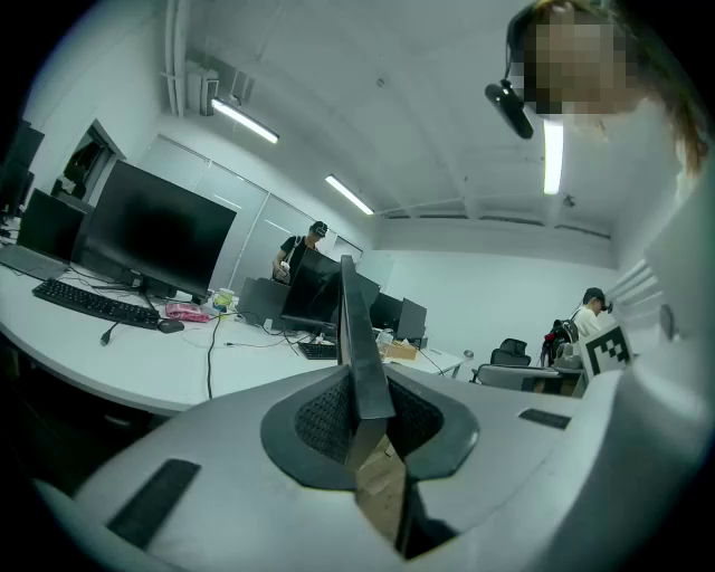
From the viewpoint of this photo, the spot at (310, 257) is 0.77 meters away.
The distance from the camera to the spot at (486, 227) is 2.84 meters.
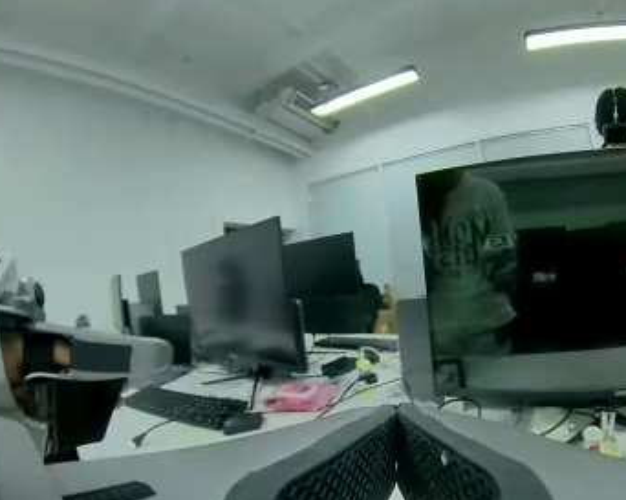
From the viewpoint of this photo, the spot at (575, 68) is 1.79 meters away.
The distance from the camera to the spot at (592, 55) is 1.64 meters.
